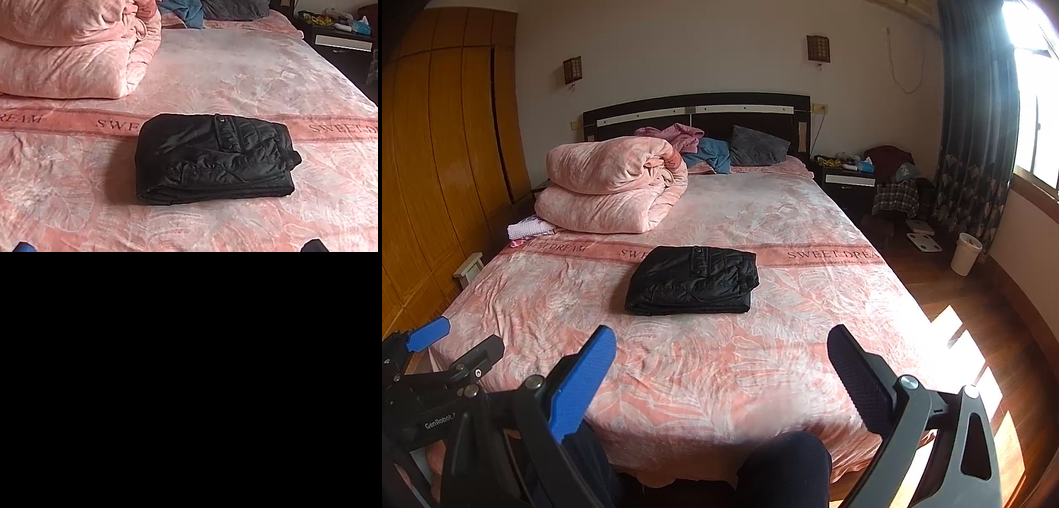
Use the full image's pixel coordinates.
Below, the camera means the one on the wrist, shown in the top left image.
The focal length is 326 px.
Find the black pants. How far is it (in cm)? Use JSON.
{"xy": [215, 157], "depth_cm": 60.9}
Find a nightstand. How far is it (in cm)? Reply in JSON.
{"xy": [339, 36], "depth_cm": 178.3}
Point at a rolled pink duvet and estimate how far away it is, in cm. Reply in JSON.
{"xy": [63, 36], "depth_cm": 89.8}
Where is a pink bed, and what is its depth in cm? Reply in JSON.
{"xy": [42, 213], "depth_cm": 59.0}
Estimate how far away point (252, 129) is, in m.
0.69
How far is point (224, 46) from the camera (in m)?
1.40
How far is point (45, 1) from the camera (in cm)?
88.9
